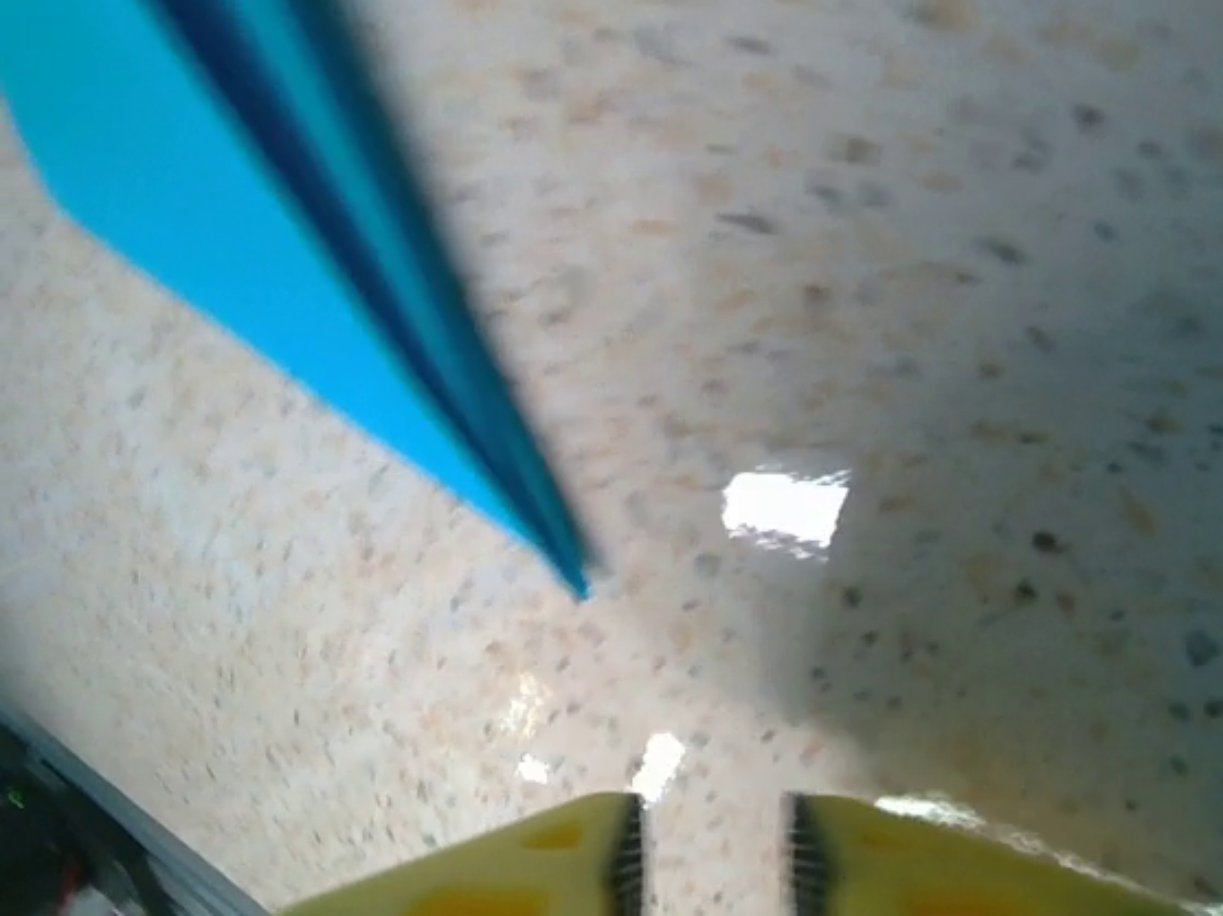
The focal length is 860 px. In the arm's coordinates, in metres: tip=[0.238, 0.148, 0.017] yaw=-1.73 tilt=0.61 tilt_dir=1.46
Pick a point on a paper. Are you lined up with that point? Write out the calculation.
Paper: pixel (242, 200)
Spot straight below the gripper: (786, 757)
Offset right in the image ≈ -0.091 m
Offset up in the image ≈ 0.058 m
Image right, in the arm's axes = (cos(yaw), sin(yaw)) = (cos(-1.73), sin(-1.73)) = (-0.159, -0.987)
Image up, in the arm's axes = (-sin(yaw), cos(yaw)) = (0.987, -0.159)
Move = offset right * image right + offset up * image up = -0.091 * (-0.159, -0.987) + 0.058 * (0.987, -0.159) = (0.072, 0.081) m
Target = tip + move = (0.238, 0.148) + (0.072, 0.081) = (0.310, 0.229) m
Distance to move = sqrt(0.072^2 + 0.081^2) = 0.108 m
Lined up (within 0.02 m)? 0.108 >= 0.02, so no
